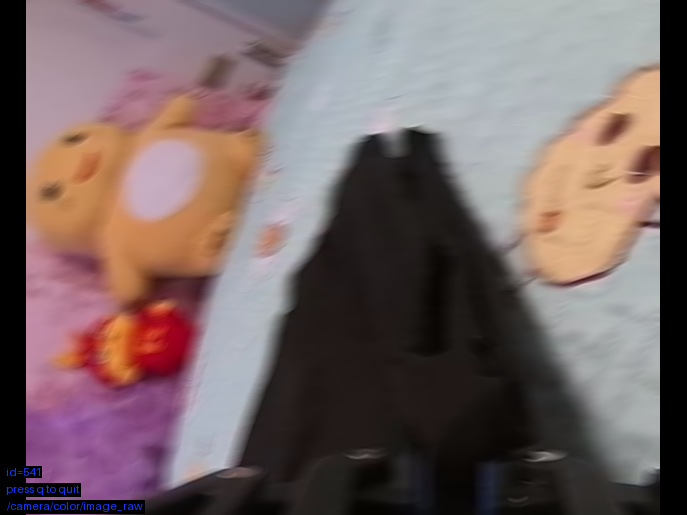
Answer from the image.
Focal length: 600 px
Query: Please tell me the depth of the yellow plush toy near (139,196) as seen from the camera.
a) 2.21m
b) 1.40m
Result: b) 1.40m
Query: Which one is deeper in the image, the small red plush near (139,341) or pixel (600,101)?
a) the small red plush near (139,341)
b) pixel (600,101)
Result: a) the small red plush near (139,341)
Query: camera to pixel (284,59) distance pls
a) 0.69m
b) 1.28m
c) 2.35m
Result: c) 2.35m
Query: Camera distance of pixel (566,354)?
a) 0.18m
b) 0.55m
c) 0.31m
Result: a) 0.18m
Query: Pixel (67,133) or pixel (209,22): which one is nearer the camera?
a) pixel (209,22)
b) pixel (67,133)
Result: b) pixel (67,133)
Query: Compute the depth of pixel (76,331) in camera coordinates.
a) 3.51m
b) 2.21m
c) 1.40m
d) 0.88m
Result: c) 1.40m
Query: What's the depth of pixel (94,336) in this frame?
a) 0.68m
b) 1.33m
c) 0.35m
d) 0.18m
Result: b) 1.33m
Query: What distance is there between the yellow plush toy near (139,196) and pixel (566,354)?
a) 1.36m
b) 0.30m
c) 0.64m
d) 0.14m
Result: a) 1.36m
